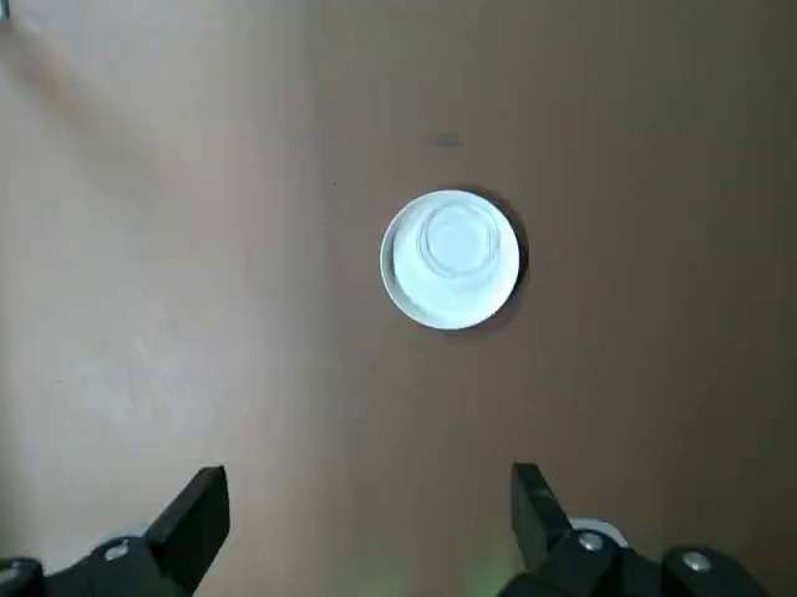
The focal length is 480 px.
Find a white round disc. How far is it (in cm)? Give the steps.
Location: (450, 258)
Edge pixels: (400, 309), (499, 210)
Size in the image = sqrt((499 - 400)**2 + (309 - 210)**2) = 140 px
Real size ~ 18.5 cm
Depth = focal length * real size / size in the image = 480 * 18.5 / 140 = 63.4 cm
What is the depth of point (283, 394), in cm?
69.1
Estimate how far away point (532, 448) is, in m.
0.684
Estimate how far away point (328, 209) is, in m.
0.659
